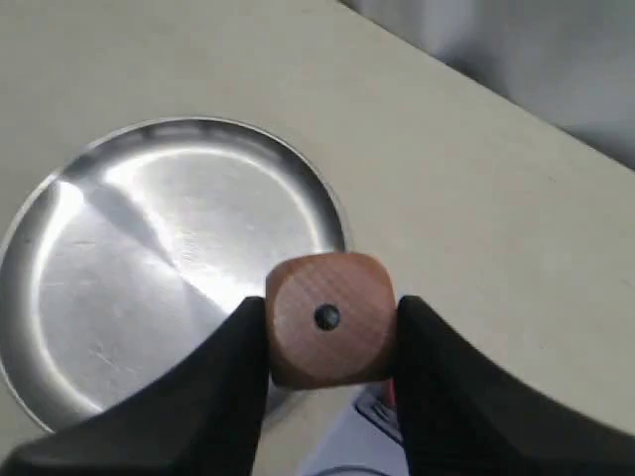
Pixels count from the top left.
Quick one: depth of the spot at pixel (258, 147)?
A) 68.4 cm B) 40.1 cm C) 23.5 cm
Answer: B)
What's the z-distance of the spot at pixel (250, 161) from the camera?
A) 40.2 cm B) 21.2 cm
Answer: A)
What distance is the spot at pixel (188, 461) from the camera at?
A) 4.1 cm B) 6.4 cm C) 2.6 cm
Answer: B)
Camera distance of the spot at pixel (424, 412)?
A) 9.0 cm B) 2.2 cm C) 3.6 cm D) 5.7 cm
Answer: A)
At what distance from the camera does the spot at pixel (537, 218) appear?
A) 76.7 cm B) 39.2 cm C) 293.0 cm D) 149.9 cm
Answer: B)
